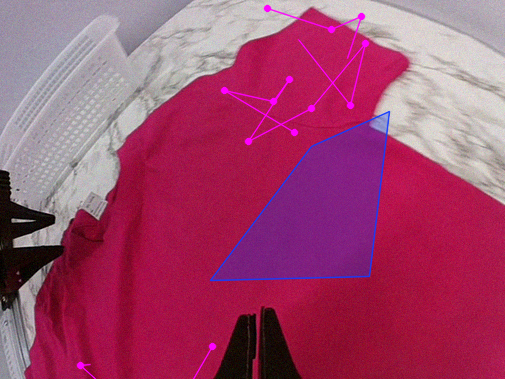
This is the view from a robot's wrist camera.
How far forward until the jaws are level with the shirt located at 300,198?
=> 124 millimetres more.
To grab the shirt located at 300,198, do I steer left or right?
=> Right.
